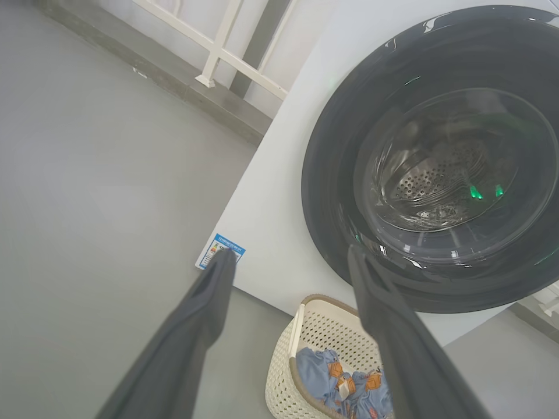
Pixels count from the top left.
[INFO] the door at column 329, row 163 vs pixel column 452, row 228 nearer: door at column 329, row 163
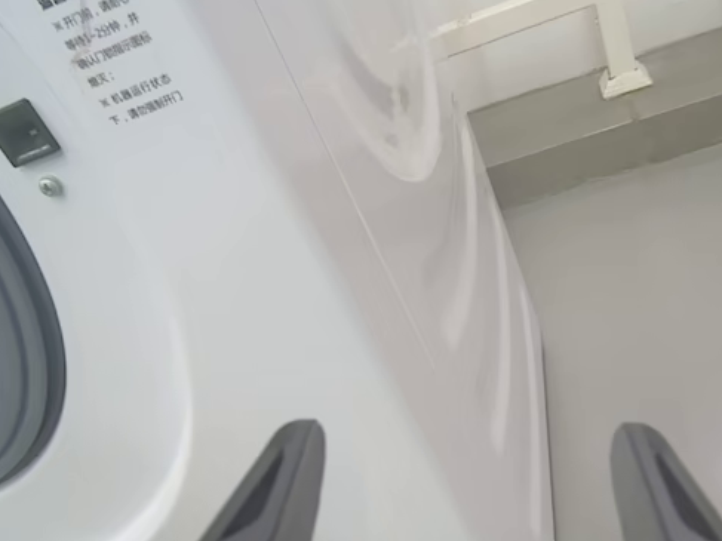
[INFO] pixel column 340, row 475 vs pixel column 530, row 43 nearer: pixel column 340, row 475
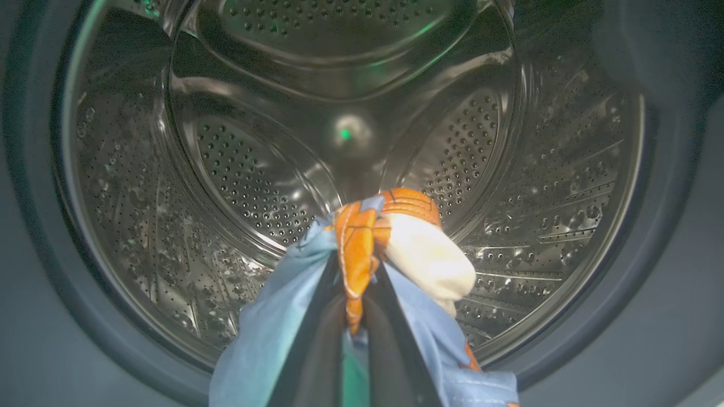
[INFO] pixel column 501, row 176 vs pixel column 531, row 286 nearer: pixel column 531, row 286
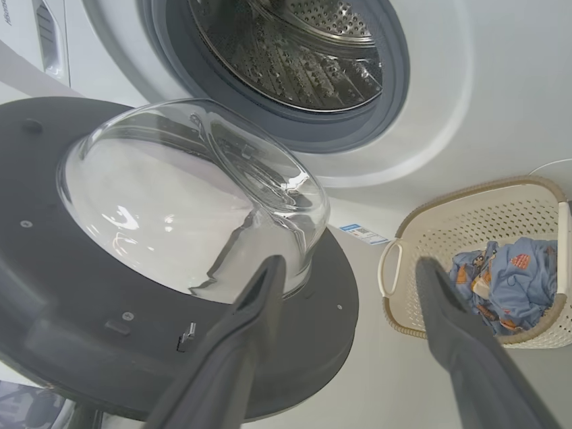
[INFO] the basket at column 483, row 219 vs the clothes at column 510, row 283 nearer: clothes
